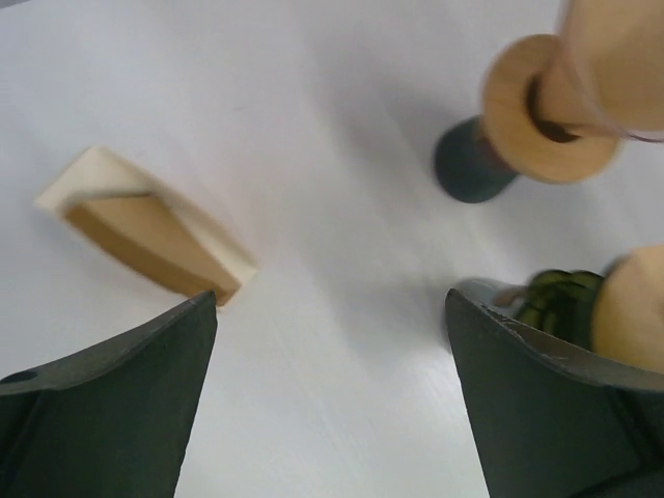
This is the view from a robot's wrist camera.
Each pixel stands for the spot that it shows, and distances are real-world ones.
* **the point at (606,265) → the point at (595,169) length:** 206 mm
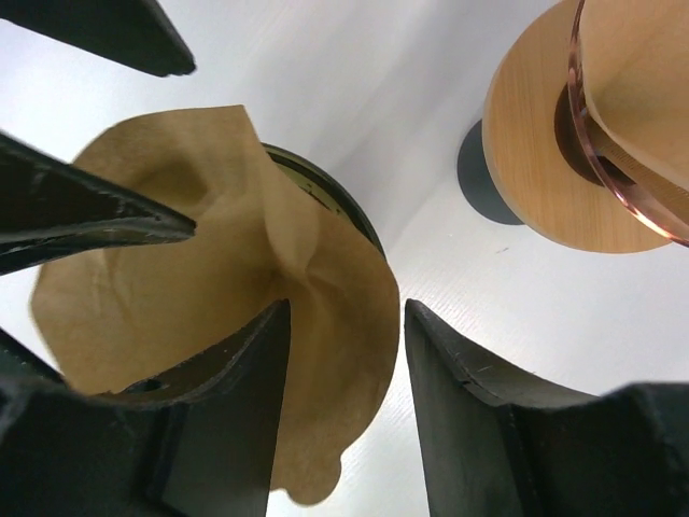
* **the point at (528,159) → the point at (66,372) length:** 206 mm
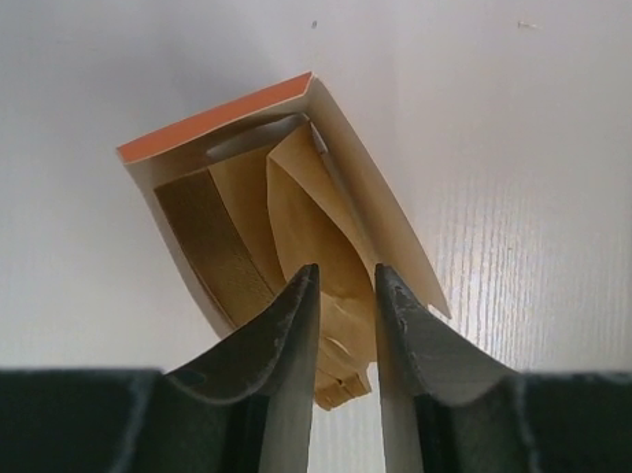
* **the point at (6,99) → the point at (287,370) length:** 225 mm
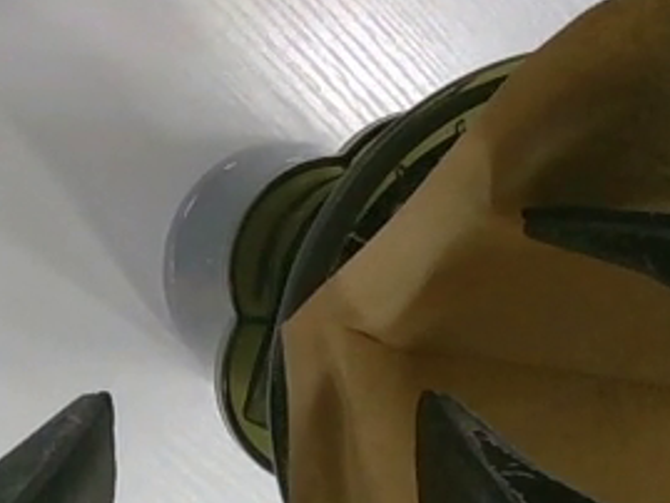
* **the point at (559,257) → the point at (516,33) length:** 226 mm
